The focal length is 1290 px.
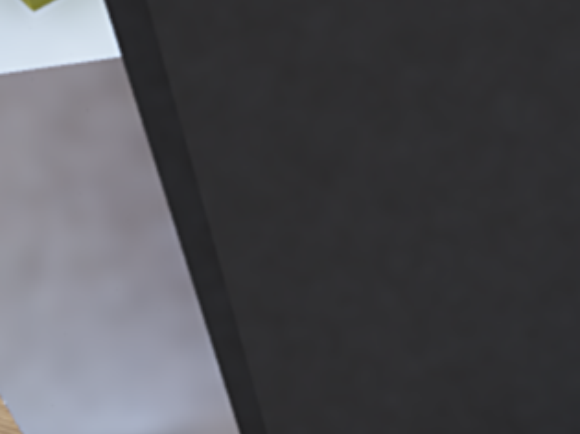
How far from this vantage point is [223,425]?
0.766 metres

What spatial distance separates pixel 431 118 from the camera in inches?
13.52

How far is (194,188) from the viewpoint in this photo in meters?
0.343

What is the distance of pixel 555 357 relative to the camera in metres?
0.455
